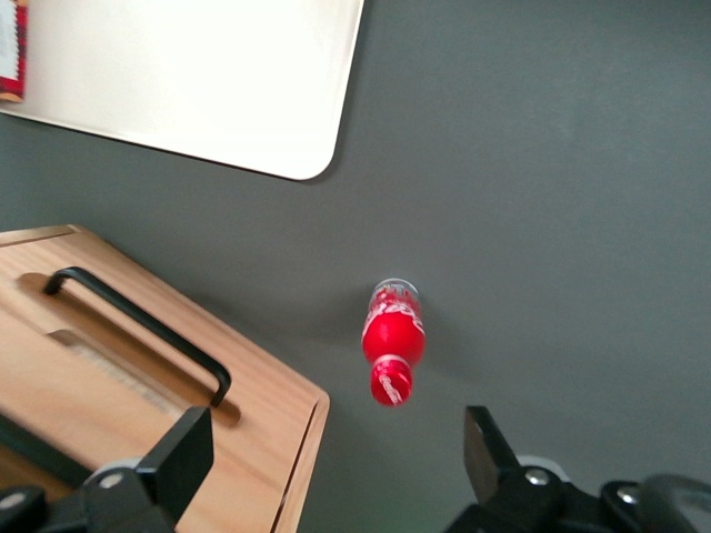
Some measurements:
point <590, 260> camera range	431 mm
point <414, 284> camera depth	449 mm
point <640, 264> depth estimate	429 mm
